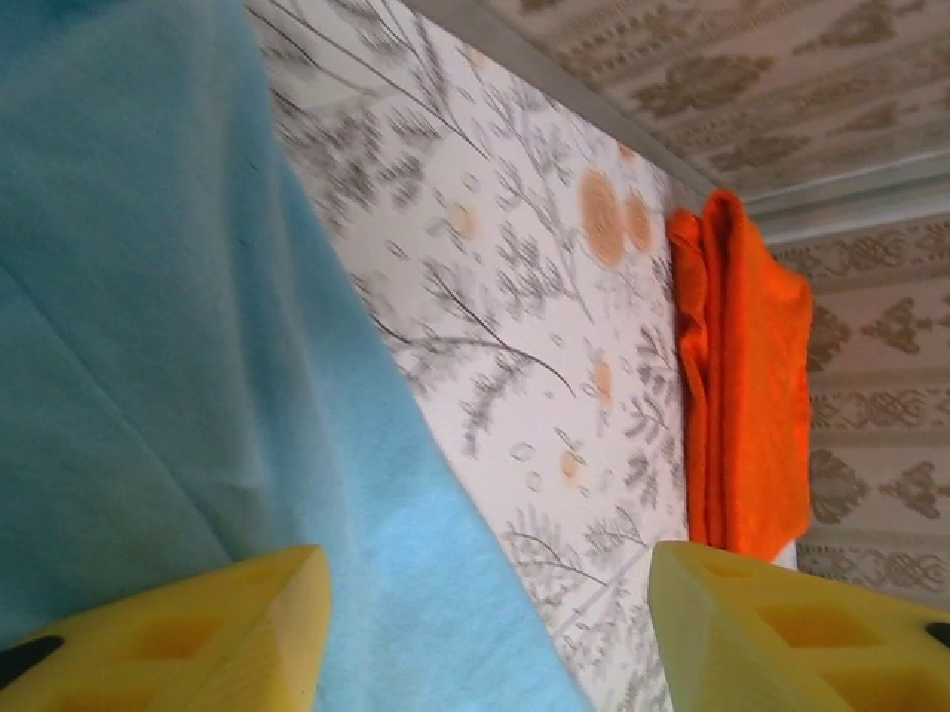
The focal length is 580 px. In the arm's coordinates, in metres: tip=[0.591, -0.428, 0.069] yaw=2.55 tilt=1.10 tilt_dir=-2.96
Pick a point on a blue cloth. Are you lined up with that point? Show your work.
Blue cloth: pixel (210, 411)
Where the gripper would land, going straight down: (341, 555)
Offset right in the picture: about -0.032 m
Offset up in the picture: about 0.026 m
Picture right, in the arm's axes = (cos(yaw), sin(yaw)) = (cos(2.55), sin(2.55)) = (-0.830, 0.558)
Picture up, in the arm's axes = (-sin(yaw), cos(yaw)) = (-0.558, -0.830)
Move = offset right * picture right + offset up * picture up = -0.032 * (-0.830, 0.558) + 0.026 * (-0.558, -0.830) = (0.012, -0.039) m
Goal = tip + move = (0.591, -0.428) + (0.012, -0.039) = (0.603, -0.467) m
Length of the move = sqrt(0.012^2 + (-0.039)^2) = 0.041 m
Lined up (within 0.02 m)? 0.041 >= 0.02, so no
